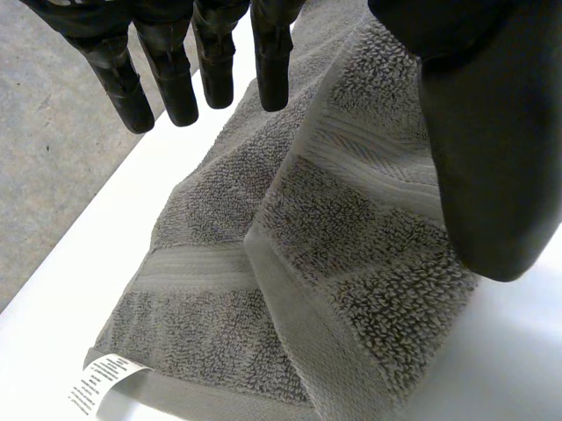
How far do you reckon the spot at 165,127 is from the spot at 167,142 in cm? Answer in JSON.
{"answer_cm": 5.7}
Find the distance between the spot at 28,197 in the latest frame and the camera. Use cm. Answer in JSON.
{"answer_cm": 53.8}
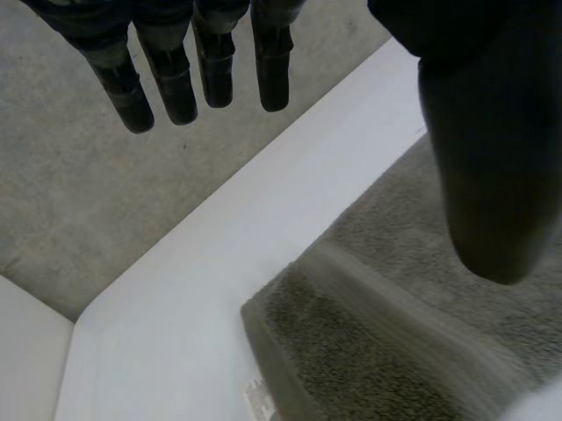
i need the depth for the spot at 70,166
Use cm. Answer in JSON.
{"answer_cm": 56.1}
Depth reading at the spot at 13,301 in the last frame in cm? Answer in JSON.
{"answer_cm": 52.2}
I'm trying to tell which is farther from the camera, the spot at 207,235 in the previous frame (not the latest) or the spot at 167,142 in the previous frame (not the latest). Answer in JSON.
{"answer": "spot at 167,142 in the previous frame (not the latest)"}
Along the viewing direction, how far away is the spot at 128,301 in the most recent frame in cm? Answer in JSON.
{"answer_cm": 52.5}
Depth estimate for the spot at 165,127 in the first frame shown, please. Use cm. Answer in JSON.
{"answer_cm": 59.6}
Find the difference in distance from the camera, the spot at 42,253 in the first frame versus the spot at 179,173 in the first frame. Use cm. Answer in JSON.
{"answer_cm": 8.7}
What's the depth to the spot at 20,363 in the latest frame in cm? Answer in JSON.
{"answer_cm": 43.3}
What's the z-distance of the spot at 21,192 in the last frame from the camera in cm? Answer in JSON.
{"answer_cm": 54.2}
